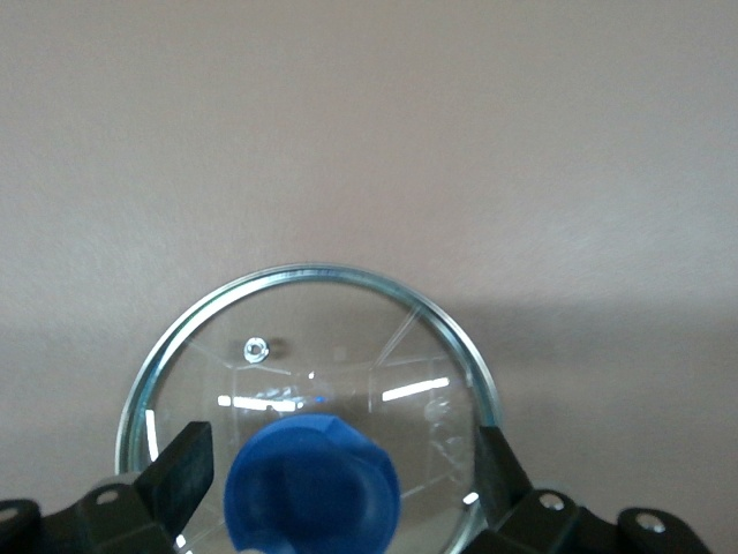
lateral delta fingertips to the lid @ [291, 341]
No need to be exact. -> 1 inch left
you need to point at the lid @ [291, 341] - up or down in your camera picture? -> Up
How far forward along the approach axis does the lid @ [291, 341] sit relative to the gripper's fingertips? No need to be exact. -> Approx. 2 inches
